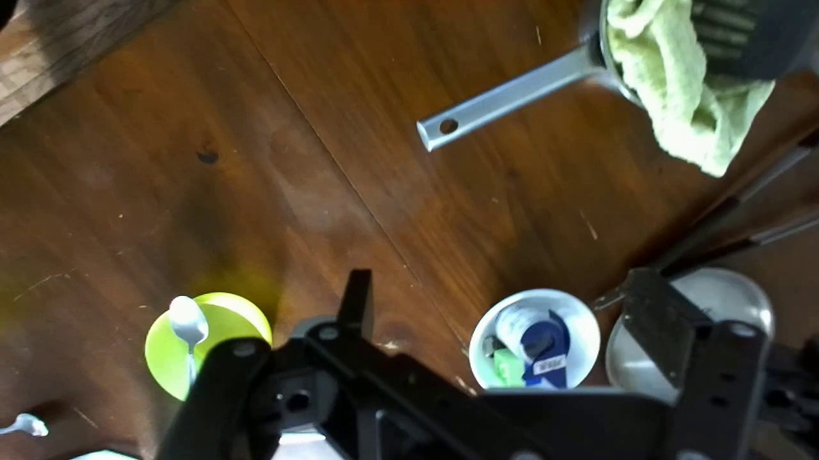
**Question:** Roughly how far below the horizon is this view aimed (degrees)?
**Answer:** 72

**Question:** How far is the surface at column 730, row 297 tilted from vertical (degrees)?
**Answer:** 83

